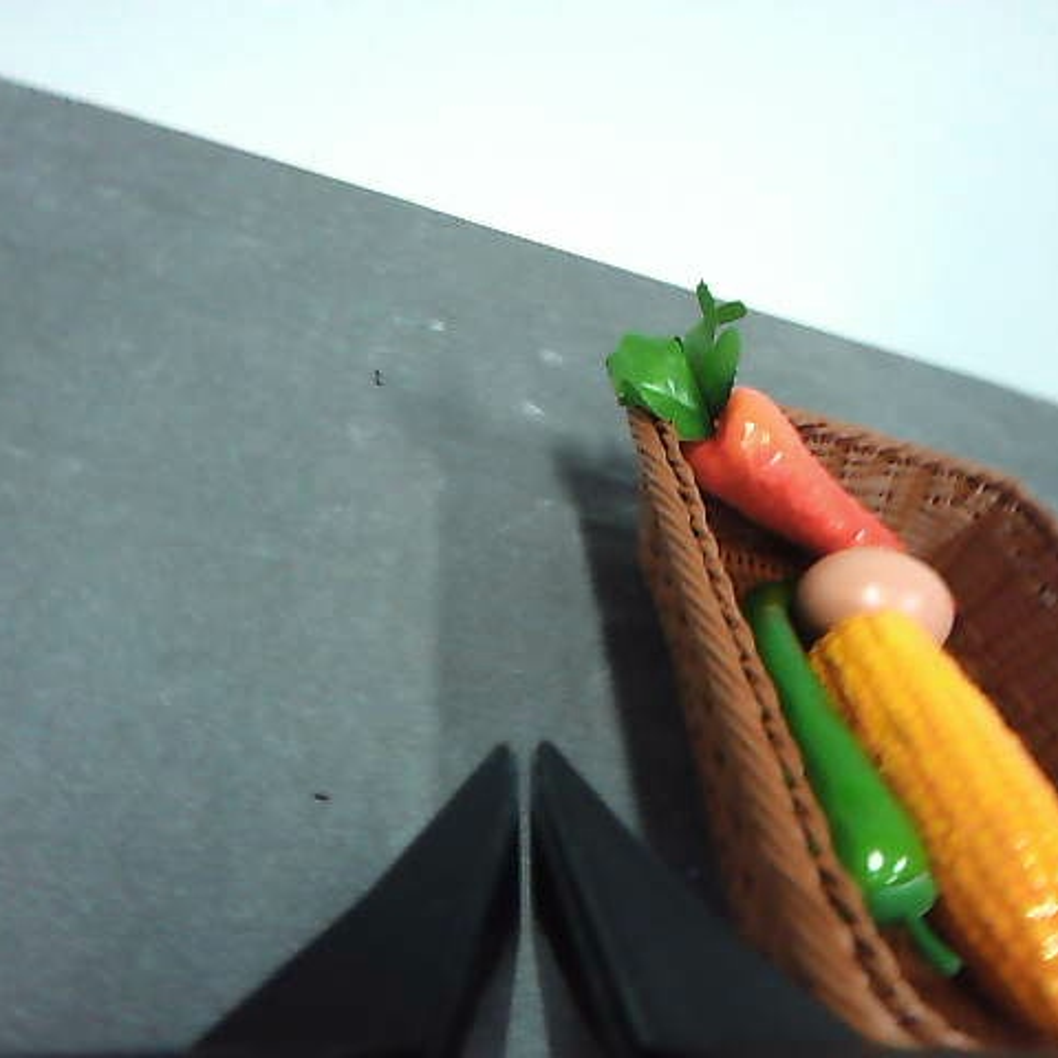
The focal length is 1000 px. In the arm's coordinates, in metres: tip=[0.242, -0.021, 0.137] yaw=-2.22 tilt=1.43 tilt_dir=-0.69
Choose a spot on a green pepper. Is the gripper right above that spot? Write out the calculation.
Green pepper: pixel (878, 847)
Going straight down, the gripper lands: below the picture
Gap right in the picture ≈ 0.124 m
Gap up in the picture ≈ 0.102 m
Picture right, in the arm's axes = (cos(yaw), sin(yaw)) = (cos(-2.22), sin(-2.22)) = (-0.605, -0.797)
Picture up, in the arm's axes = (-sin(yaw), cos(yaw)) = (0.797, -0.605)
Move = gap right * picture right + gap up * picture up = 0.124 * (-0.605, -0.797) + 0.102 * (0.797, -0.605) = (0.006, -0.161) m
Target = tip + move = (0.242, -0.021) + (0.006, -0.161) = (0.248, -0.182) m
Distance to move = sqrt(0.006^2 + (-0.161)^2) = 0.161 m
Lined up (within 0.02 m)? 0.161 >= 0.02, so no
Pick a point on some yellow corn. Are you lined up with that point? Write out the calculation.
Yellow corn: pixel (1026, 902)
Going straight down, the gripper lands: below the picture
Gap right in the picture ≈ 0.158 m
Gap up in the picture ≈ 0.088 m
Picture right, in the arm's axes = (cos(yaw), sin(yaw)) = (cos(-2.22), sin(-2.22)) = (-0.605, -0.797)
Picture up, in the arm's axes = (-sin(yaw), cos(yaw)) = (0.797, -0.605)
Move = gap right * picture right + gap up * picture up = 0.158 * (-0.605, -0.797) + 0.088 * (0.797, -0.605) = (-0.025, -0.179) m
Target = tip + move = (0.242, -0.021) + (-0.025, -0.179) = (0.217, -0.200) m
Distance to move = sqrt((-0.025)^2 + (-0.179)^2) = 0.181 m
Lined up (within 0.02 m)? 0.181 >= 0.02, so no
